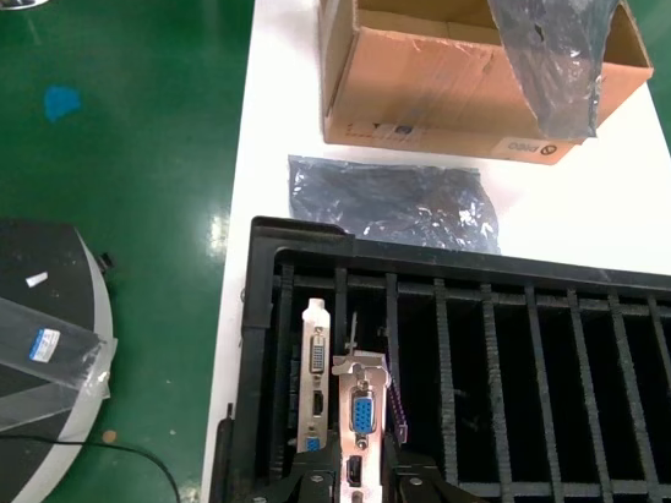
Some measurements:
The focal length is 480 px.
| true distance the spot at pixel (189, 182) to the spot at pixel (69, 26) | 0.64 meters. |
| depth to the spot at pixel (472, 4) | 0.66 meters. |
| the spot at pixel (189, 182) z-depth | 1.31 meters. |
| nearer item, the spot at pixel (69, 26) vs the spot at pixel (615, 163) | The spot at pixel (615, 163). |
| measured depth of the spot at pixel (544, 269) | 0.38 meters. |
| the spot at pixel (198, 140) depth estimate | 1.37 meters. |
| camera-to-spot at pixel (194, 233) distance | 1.25 meters. |
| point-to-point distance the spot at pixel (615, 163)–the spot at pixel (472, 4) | 0.29 meters. |
